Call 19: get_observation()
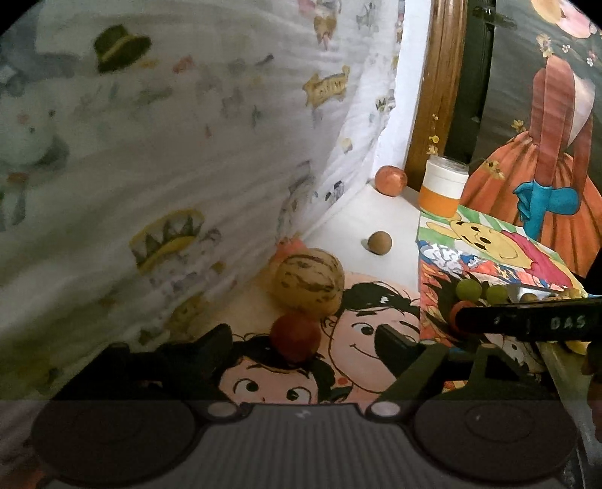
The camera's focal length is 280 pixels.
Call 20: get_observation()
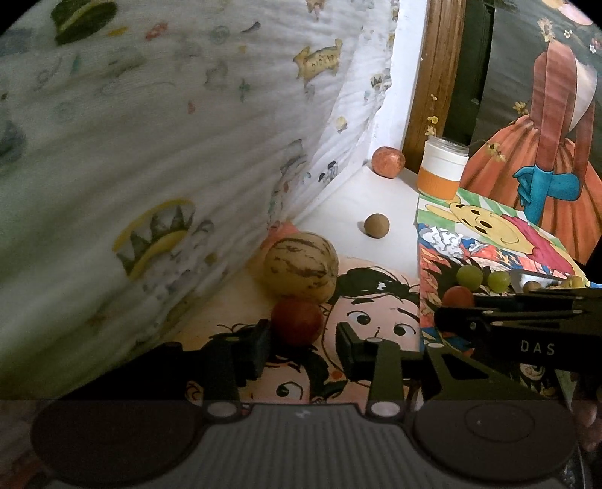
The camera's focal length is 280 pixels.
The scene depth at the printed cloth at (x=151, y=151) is 69 mm.
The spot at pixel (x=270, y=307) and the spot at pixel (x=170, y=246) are 103 mm apart.
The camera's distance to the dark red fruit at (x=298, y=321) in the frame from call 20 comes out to 150 mm.
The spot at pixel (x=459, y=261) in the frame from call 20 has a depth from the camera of 281 mm.
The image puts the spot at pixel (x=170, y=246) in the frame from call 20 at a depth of 91 mm.
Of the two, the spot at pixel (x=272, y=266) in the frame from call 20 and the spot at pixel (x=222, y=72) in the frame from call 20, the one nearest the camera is the spot at pixel (x=222, y=72) in the frame from call 20.
